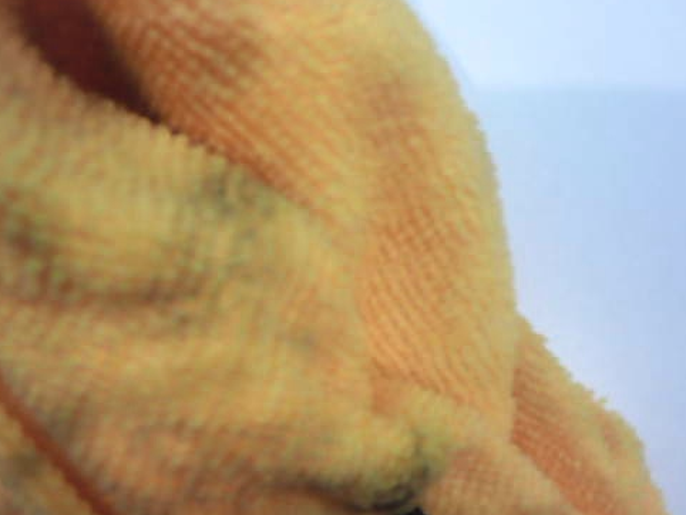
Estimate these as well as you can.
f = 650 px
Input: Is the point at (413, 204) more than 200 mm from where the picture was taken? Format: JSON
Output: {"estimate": false}
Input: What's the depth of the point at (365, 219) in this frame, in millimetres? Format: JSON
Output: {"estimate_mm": 90}
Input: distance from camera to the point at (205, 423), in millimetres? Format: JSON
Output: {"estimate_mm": 75}
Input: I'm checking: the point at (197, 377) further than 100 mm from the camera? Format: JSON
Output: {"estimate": false}
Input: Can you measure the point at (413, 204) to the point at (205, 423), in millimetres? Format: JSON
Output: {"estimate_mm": 41}
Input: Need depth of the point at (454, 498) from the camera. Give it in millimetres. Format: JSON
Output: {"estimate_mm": 89}
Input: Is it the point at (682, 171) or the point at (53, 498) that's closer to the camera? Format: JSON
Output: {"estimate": "point at (53, 498)"}
